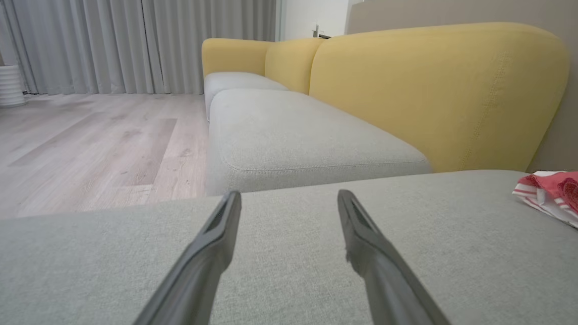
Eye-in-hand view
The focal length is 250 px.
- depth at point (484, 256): 227 mm
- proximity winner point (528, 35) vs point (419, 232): point (419, 232)
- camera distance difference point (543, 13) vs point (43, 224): 435 mm
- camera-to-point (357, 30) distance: 1595 mm
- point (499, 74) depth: 576 mm
